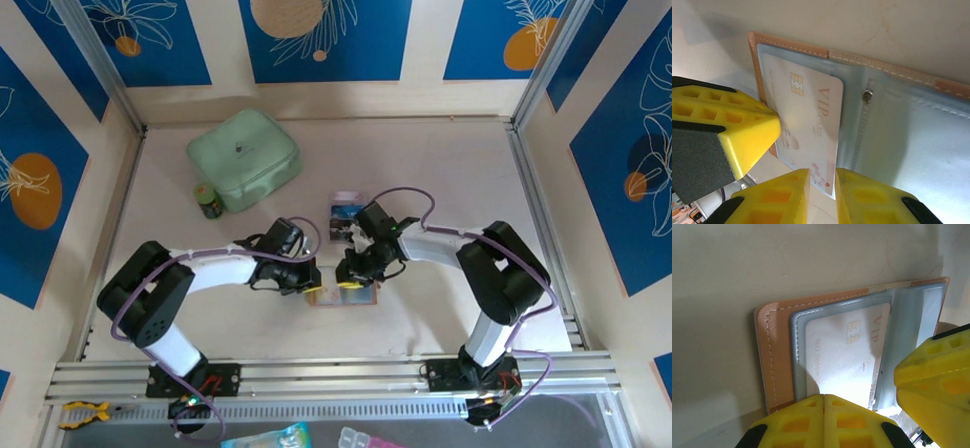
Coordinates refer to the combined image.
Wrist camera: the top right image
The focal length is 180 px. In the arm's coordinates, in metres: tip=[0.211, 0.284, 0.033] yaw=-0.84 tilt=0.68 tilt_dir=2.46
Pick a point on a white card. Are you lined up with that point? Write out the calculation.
White card: at (807, 116)
Spot straight below the gripper: (839, 160)
Gap right in the image ≈ -0.022 m
Gap up in the image ≈ 0.021 m
Image right, in the arm's axes = (cos(yaw), sin(yaw)) = (cos(-0.84), sin(-0.84)) = (0.667, -0.745)
Image up, in the arm's axes = (-sin(yaw), cos(yaw)) = (0.745, 0.667)
Move = gap right · image right + gap up · image up = -0.022 · (0.667, -0.745) + 0.021 · (0.745, 0.667) = (0.001, 0.030) m
New position = tip + move = (0.211, 0.284) + (0.001, 0.030) = (0.212, 0.314) m
Distance to move = √(0.001² + 0.030²) = 0.030 m
Lined up (within 0.02 m)? 0.030 ≥ 0.02, so no
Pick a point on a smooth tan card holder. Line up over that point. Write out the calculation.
Smooth tan card holder: at (788, 45)
Spot straight below the gripper: (839, 160)
Gap right in the image ≈ -0.036 m
Gap up in the image ≈ 0.057 m
Image right, in the arm's axes = (cos(yaw), sin(yaw)) = (cos(-0.84), sin(-0.84)) = (0.667, -0.745)
Image up, in the arm's axes = (-sin(yaw), cos(yaw)) = (0.745, 0.667)
Move = gap right · image right + gap up · image up = -0.036 · (0.667, -0.745) + 0.057 · (0.745, 0.667) = (0.018, 0.065) m
New position = tip + move = (0.211, 0.284) + (0.018, 0.065) = (0.229, 0.349) m
Distance to move = √(0.018² + 0.065²) = 0.067 m
Lined up before the move (within 0.02 m)? 0.067 ≥ 0.02, so no
